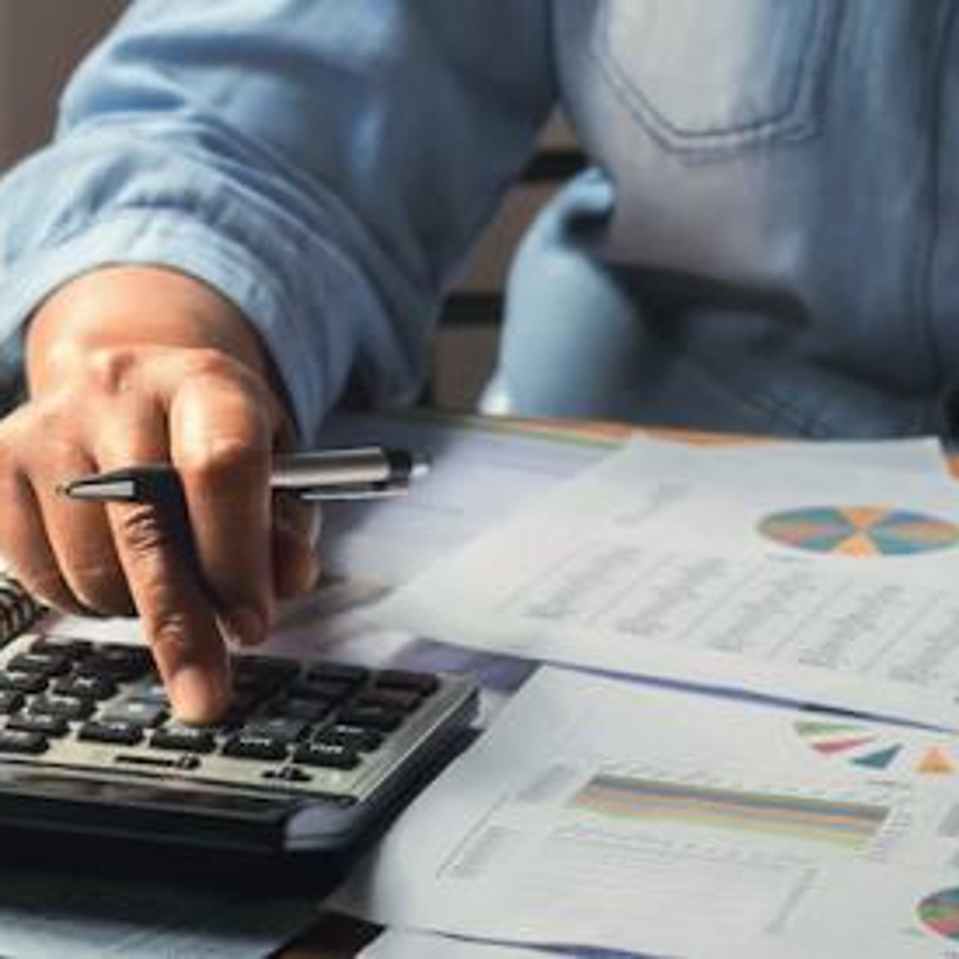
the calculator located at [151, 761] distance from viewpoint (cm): 110.7
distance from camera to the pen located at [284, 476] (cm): 124.6
